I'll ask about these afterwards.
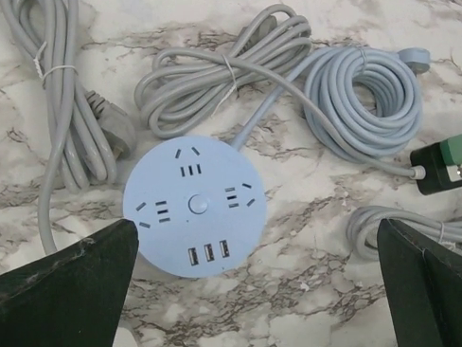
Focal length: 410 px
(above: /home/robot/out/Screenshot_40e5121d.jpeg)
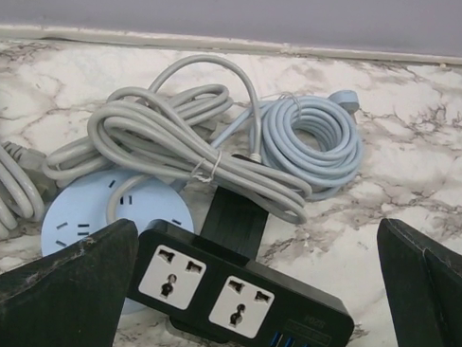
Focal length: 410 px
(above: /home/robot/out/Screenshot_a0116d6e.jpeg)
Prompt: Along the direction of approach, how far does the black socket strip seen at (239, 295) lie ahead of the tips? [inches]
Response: 1.3 inches

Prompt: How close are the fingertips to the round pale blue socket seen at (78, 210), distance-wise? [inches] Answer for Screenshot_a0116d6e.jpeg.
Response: 8.2 inches

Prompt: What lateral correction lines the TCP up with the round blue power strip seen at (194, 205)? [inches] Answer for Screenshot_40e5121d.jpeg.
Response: left by 2.2 inches

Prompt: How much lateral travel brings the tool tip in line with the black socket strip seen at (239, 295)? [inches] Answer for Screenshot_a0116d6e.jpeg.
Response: left by 0.8 inches

